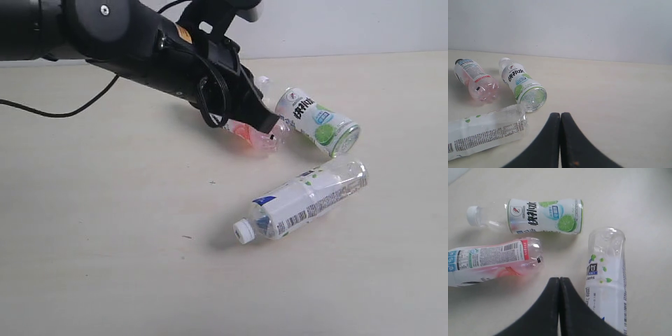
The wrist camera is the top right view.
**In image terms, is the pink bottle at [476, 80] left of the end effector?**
Yes

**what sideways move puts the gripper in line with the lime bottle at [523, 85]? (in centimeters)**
Left by 7.8 centimeters

